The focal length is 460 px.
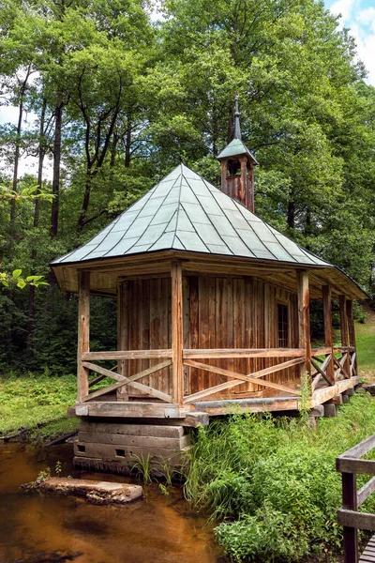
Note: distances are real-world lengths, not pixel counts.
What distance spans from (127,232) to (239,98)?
11002mm

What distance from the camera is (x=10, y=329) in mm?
18469

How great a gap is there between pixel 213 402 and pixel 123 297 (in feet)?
9.73

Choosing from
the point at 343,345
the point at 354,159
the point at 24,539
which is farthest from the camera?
the point at 354,159

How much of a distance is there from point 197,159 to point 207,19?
6.06 meters

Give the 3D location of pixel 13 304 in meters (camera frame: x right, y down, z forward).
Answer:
(-7.07, 0.93, 18.89)

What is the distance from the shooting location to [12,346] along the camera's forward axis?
59.6ft

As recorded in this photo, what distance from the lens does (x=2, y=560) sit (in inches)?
187

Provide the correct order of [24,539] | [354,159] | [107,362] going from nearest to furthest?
[24,539]
[107,362]
[354,159]

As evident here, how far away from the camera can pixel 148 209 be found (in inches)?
356

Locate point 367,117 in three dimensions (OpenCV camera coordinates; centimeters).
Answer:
(916, -831, 2358)

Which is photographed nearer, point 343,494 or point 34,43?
point 343,494

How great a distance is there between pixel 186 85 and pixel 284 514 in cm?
1654

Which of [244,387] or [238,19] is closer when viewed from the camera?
[244,387]

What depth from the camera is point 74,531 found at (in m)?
5.44

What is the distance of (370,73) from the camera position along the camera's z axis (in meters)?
27.0

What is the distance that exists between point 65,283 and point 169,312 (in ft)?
10.3

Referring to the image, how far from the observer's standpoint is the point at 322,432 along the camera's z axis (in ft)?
23.6

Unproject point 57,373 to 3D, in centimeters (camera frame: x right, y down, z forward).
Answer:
(-461, 328, 1648)

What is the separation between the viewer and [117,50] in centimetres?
1828

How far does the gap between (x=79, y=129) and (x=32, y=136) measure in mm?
2775

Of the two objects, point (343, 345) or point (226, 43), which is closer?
point (343, 345)

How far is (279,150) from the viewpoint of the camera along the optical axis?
17.9 meters
